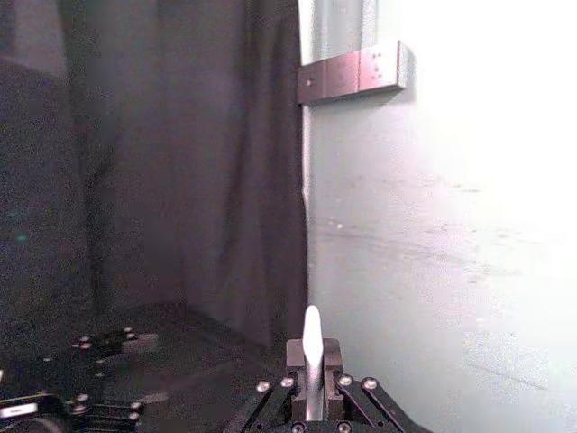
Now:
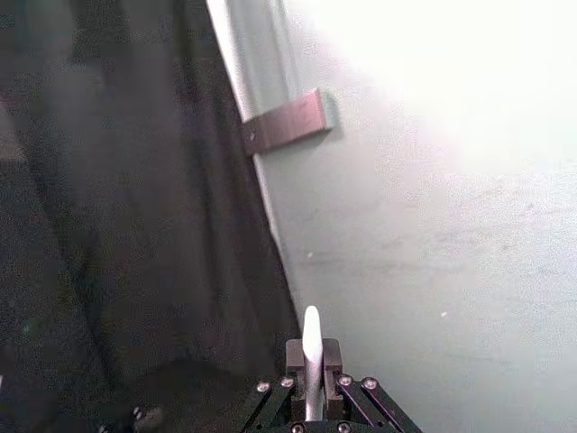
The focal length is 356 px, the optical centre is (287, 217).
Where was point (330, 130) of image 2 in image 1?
[402, 89]
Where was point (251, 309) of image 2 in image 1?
[262, 270]
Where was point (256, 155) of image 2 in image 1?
[307, 104]
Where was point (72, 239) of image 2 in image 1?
[92, 141]
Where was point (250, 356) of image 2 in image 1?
[248, 320]
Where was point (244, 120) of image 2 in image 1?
[305, 63]
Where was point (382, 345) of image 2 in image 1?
[396, 340]
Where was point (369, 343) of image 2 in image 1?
[381, 335]
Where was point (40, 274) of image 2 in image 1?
[48, 169]
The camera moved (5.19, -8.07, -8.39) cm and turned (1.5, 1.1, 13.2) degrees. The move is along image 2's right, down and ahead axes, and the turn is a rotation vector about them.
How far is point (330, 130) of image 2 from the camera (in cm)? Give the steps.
Match in image 1: (402, 89)
Lens distortion: small
With the camera's turn undone = (402, 89) rotated by (-1.5, -1.1, -13.2) degrees = (363, 78)
Shift in y = 78 - 130 = -52 px
Pixels from centre = 78 - 217 = -139 px
Depth = (focal length · move down - pixels from centre · move ahead) / shift = (356 · (-8.07) - (-139) · (-8.39)) / (-52) = (-2872.92 - 1166.21) / (-52) = -4039.13 / (-52) = 77.7 cm
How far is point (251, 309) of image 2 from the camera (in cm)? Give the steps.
Match in image 1: (262, 270)
Lens distortion: small
With the camera's turn undone = (262, 270) rotated by (-1.5, -1.1, -13.2) degrees = (269, 285)
Shift in y = 285 - 309 = -24 px
Pixels from centre = 285 - 217 = 68 px
Depth = (focal length · move down - pixels from centre · move ahead) / shift = (356 · (-8.07) - 68 · (-8.39)) / (-24) = (-2872.92 - (-570.52)) / (-24) = -2302.4 / (-24) = 95.9 cm
